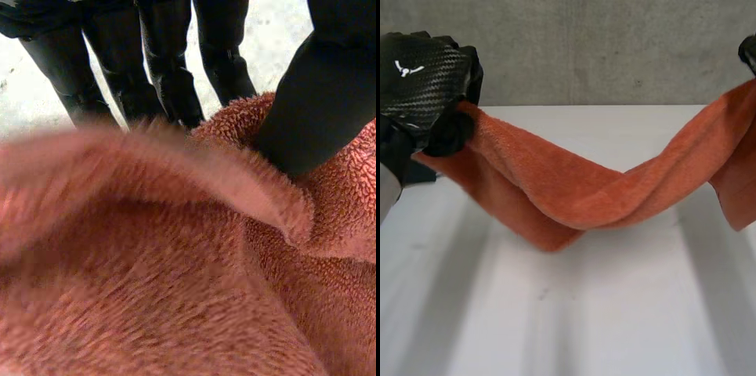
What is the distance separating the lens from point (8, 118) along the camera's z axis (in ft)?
2.300

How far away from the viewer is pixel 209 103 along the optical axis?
0.800 m

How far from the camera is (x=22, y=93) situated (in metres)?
0.714

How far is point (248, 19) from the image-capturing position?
862 mm

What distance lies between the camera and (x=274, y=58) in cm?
86.2

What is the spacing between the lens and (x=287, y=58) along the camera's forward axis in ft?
2.862

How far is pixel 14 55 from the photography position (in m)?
0.723

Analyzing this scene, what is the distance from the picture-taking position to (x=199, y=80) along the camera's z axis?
0.807 m

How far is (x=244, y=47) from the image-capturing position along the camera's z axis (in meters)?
0.845
